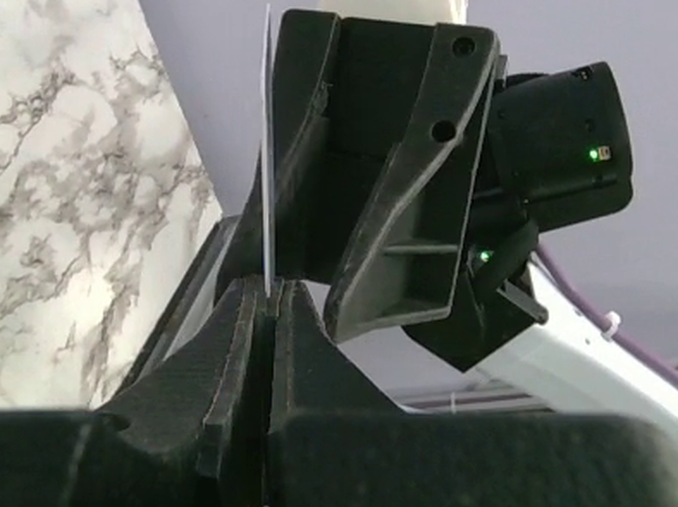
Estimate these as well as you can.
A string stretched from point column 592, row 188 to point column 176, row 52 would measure 47.1 cm.
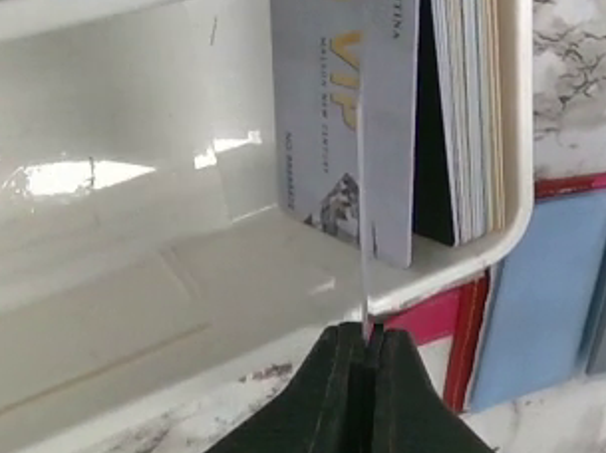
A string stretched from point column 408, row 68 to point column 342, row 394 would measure 10.5 cm.
